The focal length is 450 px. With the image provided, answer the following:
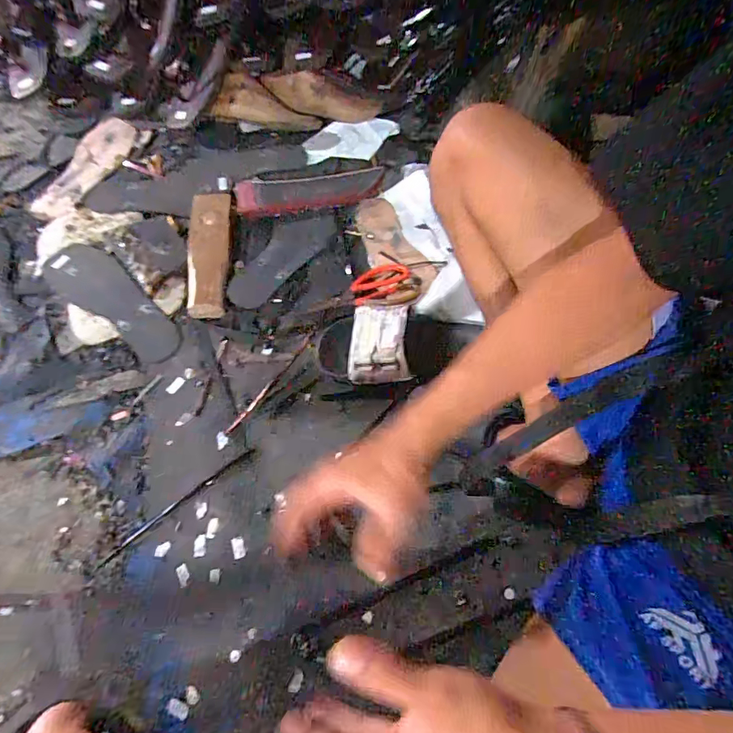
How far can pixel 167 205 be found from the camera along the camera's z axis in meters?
0.756

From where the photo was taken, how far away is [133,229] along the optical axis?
28.42 inches

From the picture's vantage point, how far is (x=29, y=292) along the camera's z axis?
0.678 meters

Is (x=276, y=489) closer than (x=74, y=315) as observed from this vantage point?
Yes

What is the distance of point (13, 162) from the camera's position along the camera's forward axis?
0.781 meters

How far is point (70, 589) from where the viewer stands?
555 mm

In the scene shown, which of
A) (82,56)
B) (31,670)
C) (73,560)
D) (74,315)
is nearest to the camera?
(31,670)

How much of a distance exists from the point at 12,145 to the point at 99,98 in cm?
17.0

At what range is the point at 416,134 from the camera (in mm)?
839

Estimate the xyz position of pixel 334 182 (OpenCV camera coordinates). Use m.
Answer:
(-0.053, -0.307, 0.754)

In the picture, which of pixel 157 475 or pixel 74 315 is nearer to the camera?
pixel 157 475

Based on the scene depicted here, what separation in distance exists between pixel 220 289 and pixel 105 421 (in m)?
0.241

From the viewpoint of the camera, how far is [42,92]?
2.652 feet

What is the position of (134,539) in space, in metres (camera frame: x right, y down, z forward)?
(-0.293, 0.218, 0.571)

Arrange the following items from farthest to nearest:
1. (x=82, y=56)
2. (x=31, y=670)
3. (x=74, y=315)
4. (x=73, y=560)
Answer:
(x=82, y=56) > (x=74, y=315) > (x=73, y=560) > (x=31, y=670)

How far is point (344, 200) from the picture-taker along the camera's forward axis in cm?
75.0

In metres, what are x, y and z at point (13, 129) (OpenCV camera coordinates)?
(-0.626, -0.419, 0.801)

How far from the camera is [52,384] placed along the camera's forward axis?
2.083ft

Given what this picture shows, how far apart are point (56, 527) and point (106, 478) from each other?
0.270ft

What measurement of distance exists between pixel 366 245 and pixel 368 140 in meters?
0.232

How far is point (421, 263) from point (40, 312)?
1.872 ft

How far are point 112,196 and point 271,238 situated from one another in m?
0.287

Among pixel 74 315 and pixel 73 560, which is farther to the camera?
pixel 74 315
